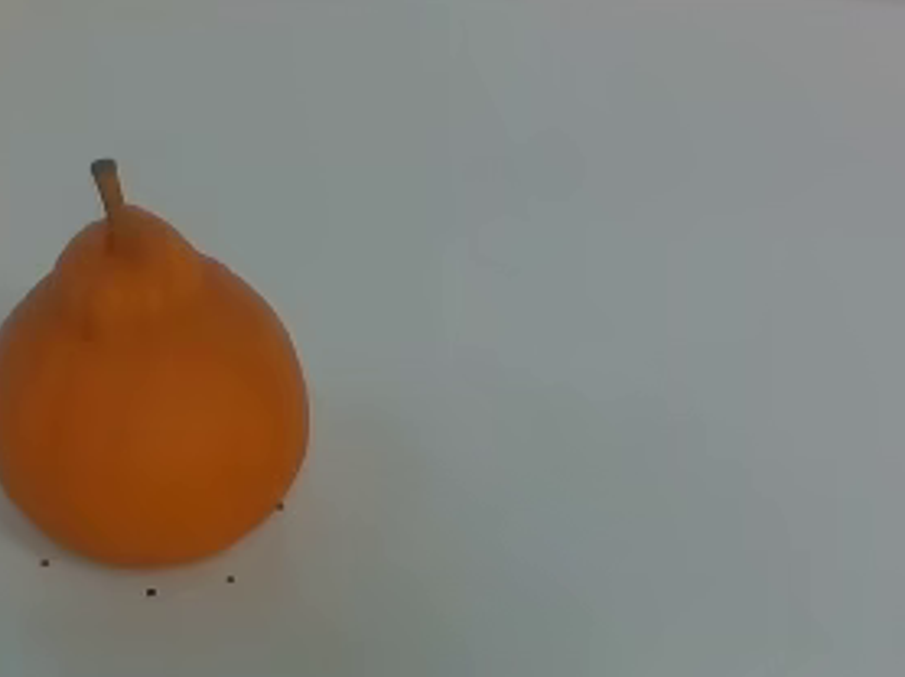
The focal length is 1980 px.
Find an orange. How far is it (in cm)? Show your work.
Position in the image: (141, 405)
Endpoints: (22, 299), (269, 522)
Size in the image = sqrt((269 - 22)^2 + (522 - 299)^2) = 333 px
Real size: about 7.5 cm
Depth = focal length * real size / size in the image = 1980 * 7.5 / 333 = 44.6 cm
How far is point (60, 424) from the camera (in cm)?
42.7
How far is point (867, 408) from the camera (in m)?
0.502
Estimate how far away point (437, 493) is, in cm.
47.5
